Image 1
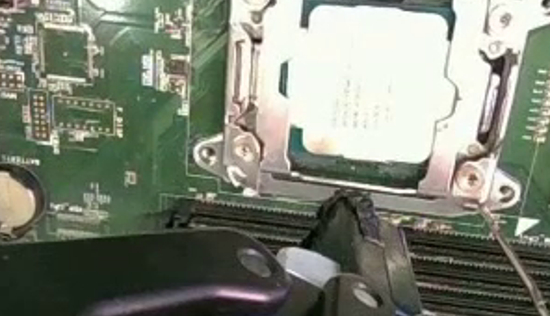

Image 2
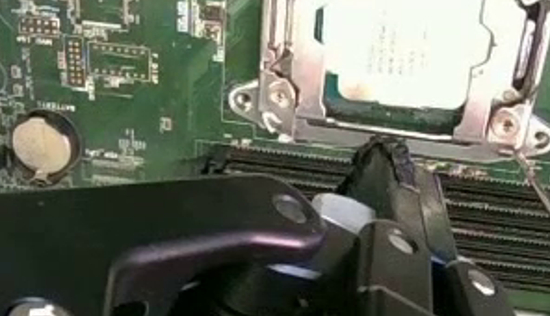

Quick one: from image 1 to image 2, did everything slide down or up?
up
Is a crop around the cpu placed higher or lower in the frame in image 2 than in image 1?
higher
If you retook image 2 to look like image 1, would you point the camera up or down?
up
